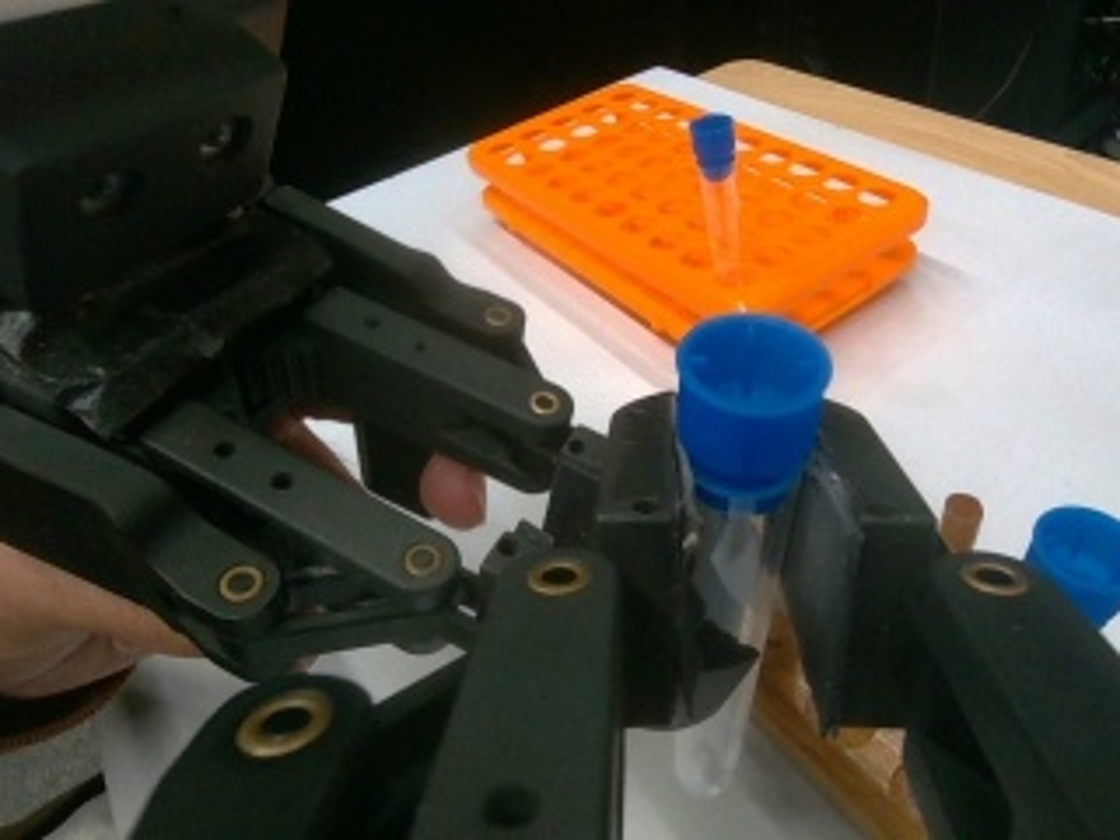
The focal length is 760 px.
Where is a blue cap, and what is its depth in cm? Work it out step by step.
Position in the image: (754, 358)
Edges: (754, 316), (754, 509)
Apparent span = 509 − 316 = 193 px
Physical span ≈ 1.9 cm
Depth = focal length × physical span ÷ apparent span = 760 × 1.9 ÷ 193 = 7.5 cm
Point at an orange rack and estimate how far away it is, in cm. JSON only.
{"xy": [589, 169], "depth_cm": 41.6}
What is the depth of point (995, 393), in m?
0.318
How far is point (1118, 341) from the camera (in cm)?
33.2
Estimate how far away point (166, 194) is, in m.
0.116
